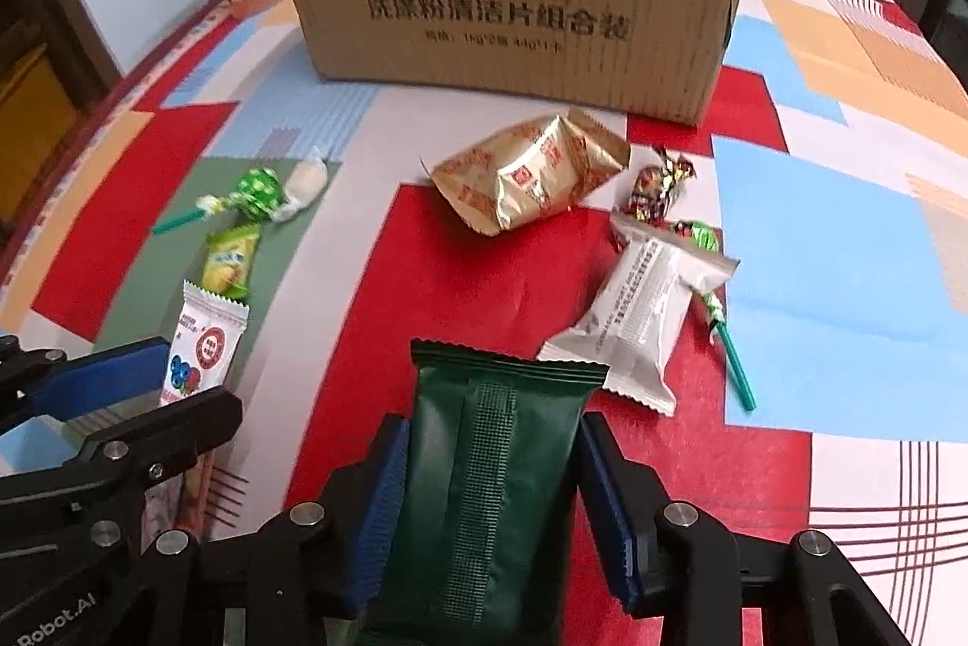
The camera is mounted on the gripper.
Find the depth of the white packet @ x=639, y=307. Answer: Somewhere near 149 millimetres.
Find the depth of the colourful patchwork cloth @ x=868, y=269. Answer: Somewhere near 180 millimetres.
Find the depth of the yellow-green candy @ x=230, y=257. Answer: Somewhere near 186 millimetres.
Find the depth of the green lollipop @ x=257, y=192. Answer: Somewhere near 199 millimetres.
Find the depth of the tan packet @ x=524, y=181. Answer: Somewhere near 175 millimetres.
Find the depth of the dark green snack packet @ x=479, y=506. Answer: Somewhere near 102 millimetres.
